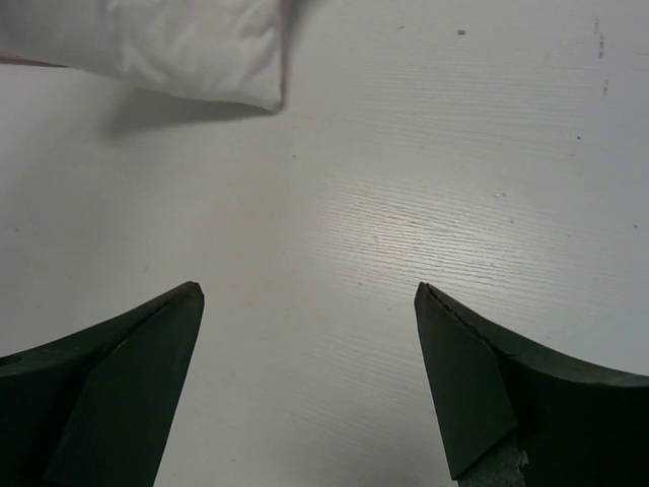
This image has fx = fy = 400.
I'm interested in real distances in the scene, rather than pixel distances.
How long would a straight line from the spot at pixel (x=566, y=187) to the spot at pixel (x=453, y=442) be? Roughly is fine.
Approx. 0.26 m.
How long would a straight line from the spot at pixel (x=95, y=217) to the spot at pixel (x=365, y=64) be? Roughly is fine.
Approx. 0.33 m.
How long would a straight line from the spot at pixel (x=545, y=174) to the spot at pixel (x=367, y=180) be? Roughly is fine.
Approx. 0.14 m.
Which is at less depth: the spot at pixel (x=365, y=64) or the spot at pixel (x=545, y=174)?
The spot at pixel (x=545, y=174).
